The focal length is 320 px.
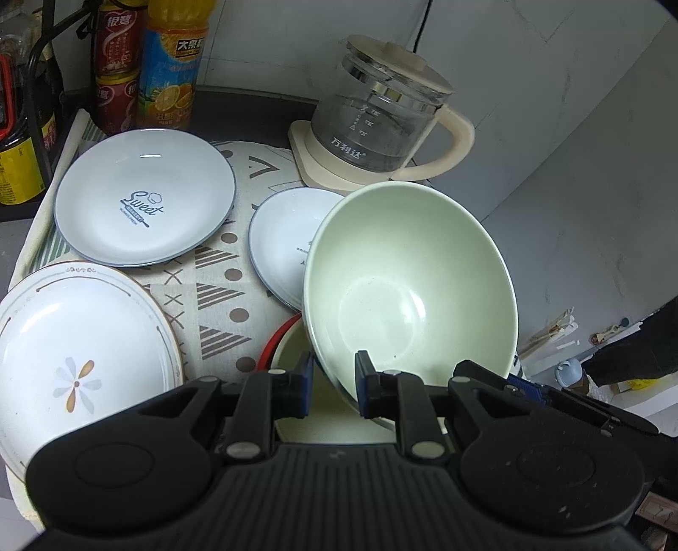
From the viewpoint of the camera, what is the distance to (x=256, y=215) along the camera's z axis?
0.306m

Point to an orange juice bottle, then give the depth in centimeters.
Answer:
(174, 64), 25.9 centimeters

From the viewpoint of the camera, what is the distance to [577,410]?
14.8 cm

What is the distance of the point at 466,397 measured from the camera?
8.2cm

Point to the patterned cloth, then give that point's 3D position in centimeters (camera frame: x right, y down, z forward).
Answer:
[220, 271], at (-11.5, -1.1, 29.4)

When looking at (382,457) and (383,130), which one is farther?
(383,130)

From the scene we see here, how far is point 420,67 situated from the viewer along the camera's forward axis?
0.321m

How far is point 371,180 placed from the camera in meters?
0.415

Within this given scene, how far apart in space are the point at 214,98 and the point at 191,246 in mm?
278

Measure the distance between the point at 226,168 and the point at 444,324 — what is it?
273 mm

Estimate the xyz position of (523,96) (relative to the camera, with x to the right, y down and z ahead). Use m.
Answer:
(0.425, -0.431, 0.545)

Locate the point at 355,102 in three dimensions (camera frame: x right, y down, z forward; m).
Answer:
(0.019, -0.211, 0.327)

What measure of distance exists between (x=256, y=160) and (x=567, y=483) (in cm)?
42.9

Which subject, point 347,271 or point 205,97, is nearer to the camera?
point 347,271

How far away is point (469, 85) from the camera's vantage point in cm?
50.3

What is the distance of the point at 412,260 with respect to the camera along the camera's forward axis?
0.227 meters

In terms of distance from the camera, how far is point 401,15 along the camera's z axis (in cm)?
34.9

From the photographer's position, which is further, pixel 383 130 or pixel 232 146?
pixel 232 146

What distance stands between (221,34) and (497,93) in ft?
1.806

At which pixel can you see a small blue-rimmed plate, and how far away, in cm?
(284, 242), 34.1 cm
